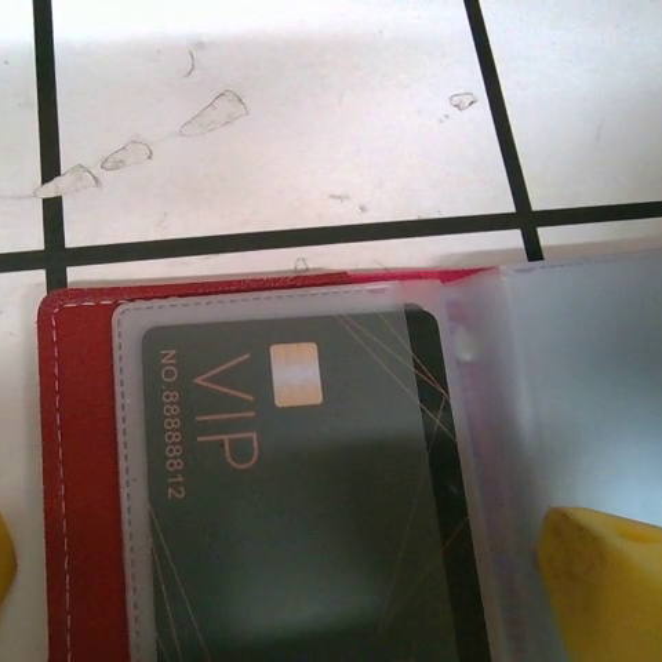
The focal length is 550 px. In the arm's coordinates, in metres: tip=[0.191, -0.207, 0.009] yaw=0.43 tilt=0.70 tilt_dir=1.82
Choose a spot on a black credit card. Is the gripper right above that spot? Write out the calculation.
Black credit card: pixel (311, 534)
Spot straight below the gripper: (269, 532)
Offset right in the image ≈ 0.006 m
Offset up in the image ≈ 0.001 m
Image right, in the arm's axes = (cos(yaw), sin(yaw)) = (cos(0.43), sin(0.43)) = (0.909, 0.417)
Image up, in the arm's axes = (-sin(yaw), cos(yaw)) = (-0.417, 0.909)
Move = offset right · image right + offset up · image up = 0.006 · (0.909, 0.417) + 0.001 · (-0.417, 0.909) = (0.005, 0.003) m
Goal = tip + move = (0.191, -0.207) + (0.005, 0.003) = (0.196, -0.204) m
Distance to move = √(0.005² + 0.003²) = 0.006 m
Lined up (within 0.02 m)? 0.006 < 0.02, so yes
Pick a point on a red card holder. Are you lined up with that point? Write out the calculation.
Red card holder: pixel (77, 399)
Spot straight below the gripper: (269, 532)
Offset right in the image ≈ -0.033 m
Offset up in the image ≈ 0.023 m
Image right, in the arm's axes = (cos(yaw), sin(yaw)) = (cos(0.43), sin(0.43)) = (0.909, 0.417)
Image up, in the arm's axes = (-sin(yaw), cos(yaw)) = (-0.417, 0.909)
Move = offset right · image right + offset up · image up = -0.033 · (0.909, 0.417) + 0.023 · (-0.417, 0.909) = (-0.040, 0.007) m
Goal = tip + move = (0.191, -0.207) + (-0.040, 0.007) = (0.151, -0.200) m
Distance to move = √((-0.040)² + 0.007²) = 0.041 m
Lined up (within 0.02 m)? 0.041 ≥ 0.02, so no
